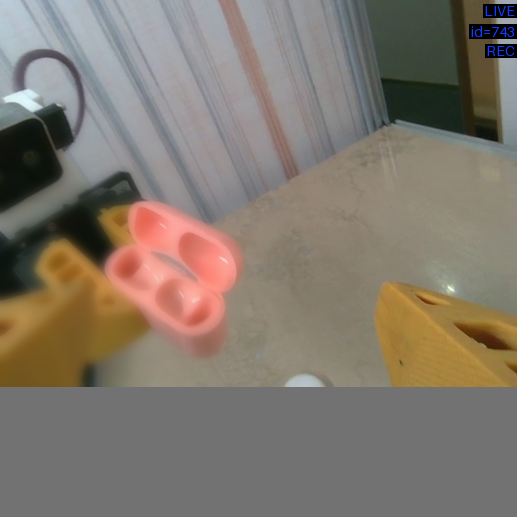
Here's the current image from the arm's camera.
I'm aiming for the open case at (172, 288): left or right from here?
left
